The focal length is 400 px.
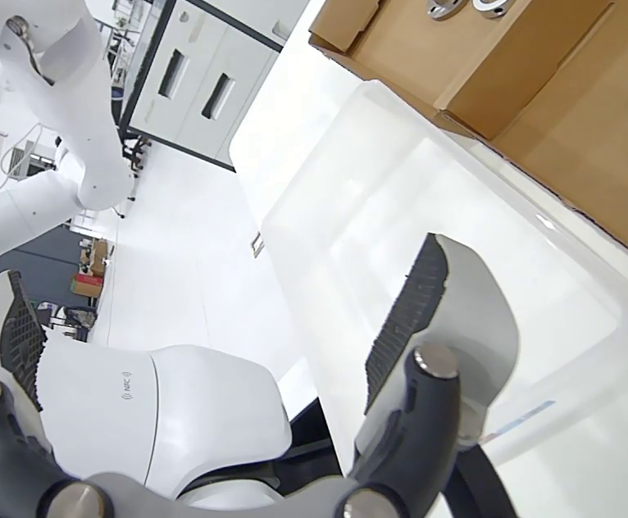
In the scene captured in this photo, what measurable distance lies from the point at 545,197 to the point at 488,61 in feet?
0.37

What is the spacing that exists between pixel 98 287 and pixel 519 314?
4668 mm

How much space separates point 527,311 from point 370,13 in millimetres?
451

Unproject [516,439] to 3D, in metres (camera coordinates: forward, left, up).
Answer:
(0.302, -0.140, -0.126)

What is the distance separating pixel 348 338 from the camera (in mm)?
446

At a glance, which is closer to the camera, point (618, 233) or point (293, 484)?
point (618, 233)

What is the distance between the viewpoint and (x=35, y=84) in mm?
356

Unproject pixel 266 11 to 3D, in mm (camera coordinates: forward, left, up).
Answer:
(944, 117, 616)

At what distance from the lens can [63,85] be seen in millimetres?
376

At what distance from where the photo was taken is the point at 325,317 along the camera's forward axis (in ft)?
1.37

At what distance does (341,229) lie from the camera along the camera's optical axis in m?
0.50

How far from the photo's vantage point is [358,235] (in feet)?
1.56

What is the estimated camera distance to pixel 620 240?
0.895ft

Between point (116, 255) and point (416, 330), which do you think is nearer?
point (416, 330)

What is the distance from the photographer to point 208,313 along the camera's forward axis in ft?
8.04

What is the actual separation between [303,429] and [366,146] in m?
0.73

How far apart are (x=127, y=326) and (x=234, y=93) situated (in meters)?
3.16

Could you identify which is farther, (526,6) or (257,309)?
(257,309)

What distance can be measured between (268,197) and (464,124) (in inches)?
15.93

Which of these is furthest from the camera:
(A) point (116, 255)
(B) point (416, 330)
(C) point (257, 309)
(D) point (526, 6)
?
(A) point (116, 255)

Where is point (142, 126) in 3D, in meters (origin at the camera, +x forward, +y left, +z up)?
(0.948, 0.446, 0.345)

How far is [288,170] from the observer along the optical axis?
25.88 inches

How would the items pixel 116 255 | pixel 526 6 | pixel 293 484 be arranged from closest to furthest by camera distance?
pixel 526 6 → pixel 293 484 → pixel 116 255
